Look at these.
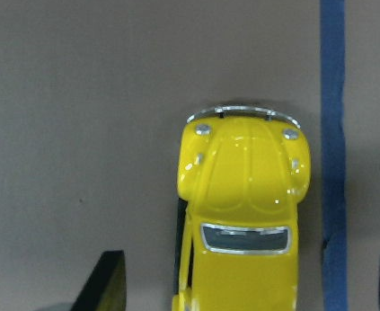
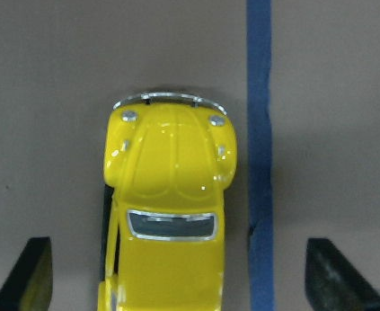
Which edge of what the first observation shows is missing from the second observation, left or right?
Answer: left
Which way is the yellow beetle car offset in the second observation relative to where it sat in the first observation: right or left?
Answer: left
